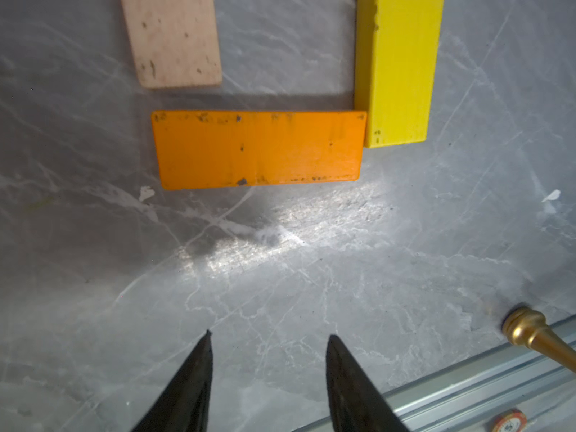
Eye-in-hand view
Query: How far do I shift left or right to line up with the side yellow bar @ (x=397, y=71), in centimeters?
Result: right by 5.2 centimeters
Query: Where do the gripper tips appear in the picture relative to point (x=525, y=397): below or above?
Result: above
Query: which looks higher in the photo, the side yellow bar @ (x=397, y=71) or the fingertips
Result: the side yellow bar @ (x=397, y=71)
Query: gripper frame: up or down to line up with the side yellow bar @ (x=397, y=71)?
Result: up
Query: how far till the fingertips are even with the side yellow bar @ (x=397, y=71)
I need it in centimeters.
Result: 5.2 centimeters
